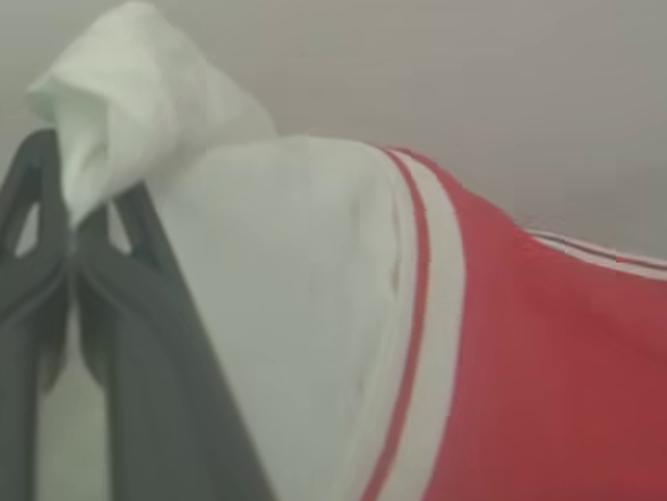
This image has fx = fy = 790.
Please estimate how far the spot at pixel x=53, y=32 lies from the spot at pixel x=597, y=84. Answer in centimetres.
23.5 centimetres
how far away is the spot at pixel x=610, y=95 from the camera in this shot
Answer in centimetres.
38.2 centimetres
Tell me the distance from the camera to the spot at pixel x=440, y=111. Answer in centimetres.
36.1 centimetres
